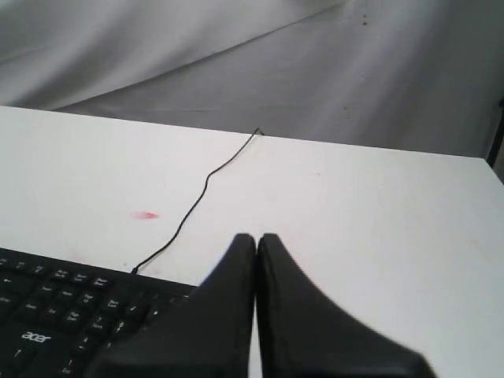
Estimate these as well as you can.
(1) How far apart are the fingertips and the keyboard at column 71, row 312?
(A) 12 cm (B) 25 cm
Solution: B
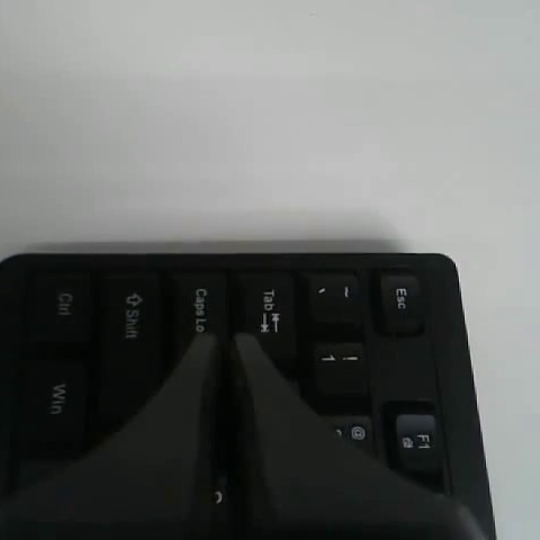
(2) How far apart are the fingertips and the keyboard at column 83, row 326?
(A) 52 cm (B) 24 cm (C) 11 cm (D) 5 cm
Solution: D
